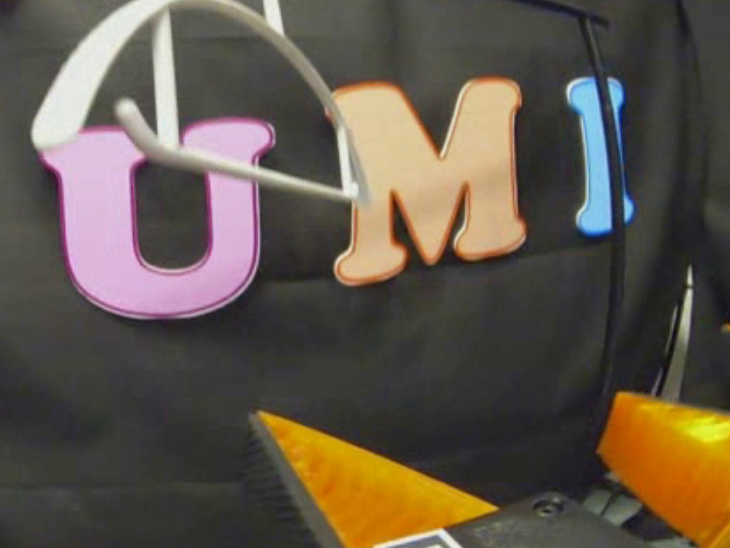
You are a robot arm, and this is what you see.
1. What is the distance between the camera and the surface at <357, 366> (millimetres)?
779 mm.
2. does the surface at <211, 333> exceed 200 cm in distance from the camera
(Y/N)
N.
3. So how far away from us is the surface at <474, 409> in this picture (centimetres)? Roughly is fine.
86 cm.
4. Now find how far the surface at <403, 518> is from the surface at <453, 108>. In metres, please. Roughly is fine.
0.76 m.
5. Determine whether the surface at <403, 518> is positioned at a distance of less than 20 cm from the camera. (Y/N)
Y.
